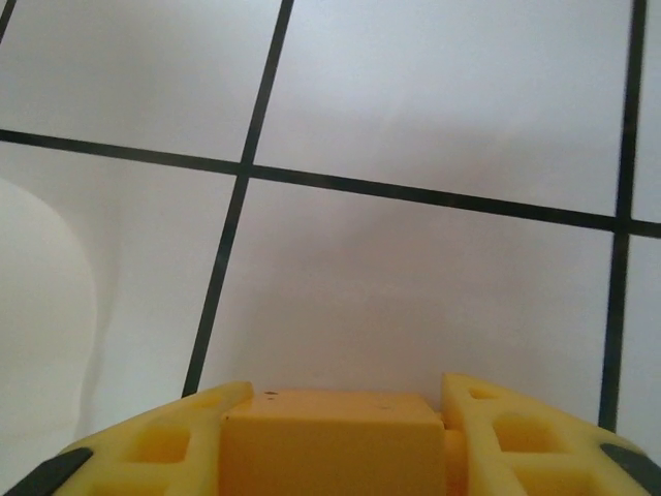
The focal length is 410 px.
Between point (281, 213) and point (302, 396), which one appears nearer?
point (302, 396)

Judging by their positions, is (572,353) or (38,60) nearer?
(572,353)

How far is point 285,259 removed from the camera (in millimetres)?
109

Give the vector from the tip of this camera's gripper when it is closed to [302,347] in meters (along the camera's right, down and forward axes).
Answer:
(-0.009, -0.010, 0.011)

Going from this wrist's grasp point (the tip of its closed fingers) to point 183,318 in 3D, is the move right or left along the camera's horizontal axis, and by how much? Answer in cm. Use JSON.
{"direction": "left", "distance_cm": 4.2}

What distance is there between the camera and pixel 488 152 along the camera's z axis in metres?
0.107

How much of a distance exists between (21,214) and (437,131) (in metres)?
0.126

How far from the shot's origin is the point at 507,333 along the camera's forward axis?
0.098 metres

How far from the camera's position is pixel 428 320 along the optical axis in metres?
0.101

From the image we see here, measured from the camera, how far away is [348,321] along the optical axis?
0.104 m

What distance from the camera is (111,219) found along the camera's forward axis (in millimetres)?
118

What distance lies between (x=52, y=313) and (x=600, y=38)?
17.0 centimetres

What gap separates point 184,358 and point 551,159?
0.358 feet

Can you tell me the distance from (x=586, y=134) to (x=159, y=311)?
12.2 centimetres

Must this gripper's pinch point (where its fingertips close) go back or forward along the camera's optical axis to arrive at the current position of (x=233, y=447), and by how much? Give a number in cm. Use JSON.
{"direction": "back", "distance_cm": 2.4}

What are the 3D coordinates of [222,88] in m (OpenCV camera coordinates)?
(-0.032, -0.049, 0.122)

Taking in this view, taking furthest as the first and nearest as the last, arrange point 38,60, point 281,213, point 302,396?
point 38,60
point 281,213
point 302,396

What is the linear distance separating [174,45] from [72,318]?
88 mm

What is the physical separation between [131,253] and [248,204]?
0.036m

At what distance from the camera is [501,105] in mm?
109

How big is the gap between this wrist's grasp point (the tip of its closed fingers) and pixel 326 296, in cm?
2.7

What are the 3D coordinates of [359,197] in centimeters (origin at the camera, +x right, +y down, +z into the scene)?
(0.8, -1.5, 11.0)

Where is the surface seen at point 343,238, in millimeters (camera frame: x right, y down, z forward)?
(4, -4, 108)

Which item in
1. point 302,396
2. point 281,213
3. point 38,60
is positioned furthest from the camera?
point 38,60

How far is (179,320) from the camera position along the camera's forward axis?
0.110m

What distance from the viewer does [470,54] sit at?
0.113 m

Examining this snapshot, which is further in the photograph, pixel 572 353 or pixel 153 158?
pixel 153 158
